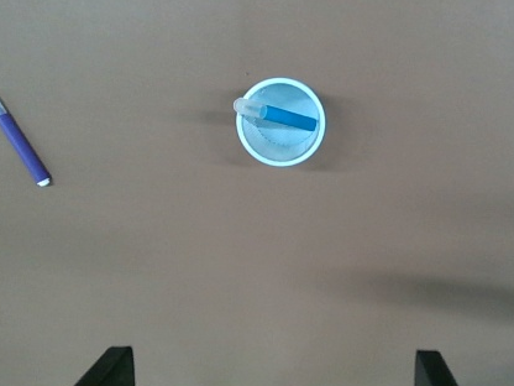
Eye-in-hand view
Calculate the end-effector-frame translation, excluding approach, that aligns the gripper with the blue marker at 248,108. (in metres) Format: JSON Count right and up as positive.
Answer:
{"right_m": -0.048, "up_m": 0.102}
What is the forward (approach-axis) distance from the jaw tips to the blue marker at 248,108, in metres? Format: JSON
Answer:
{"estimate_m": 0.330}
